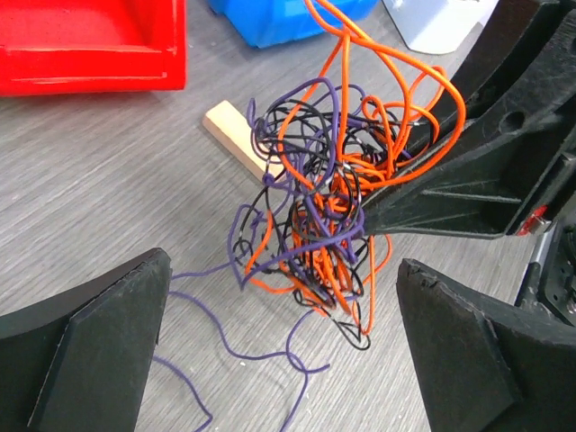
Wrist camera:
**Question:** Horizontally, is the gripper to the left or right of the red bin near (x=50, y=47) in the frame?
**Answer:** right

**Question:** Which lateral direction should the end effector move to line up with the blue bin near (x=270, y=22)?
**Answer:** left

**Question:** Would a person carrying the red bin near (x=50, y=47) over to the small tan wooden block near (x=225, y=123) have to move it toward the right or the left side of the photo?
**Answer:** right

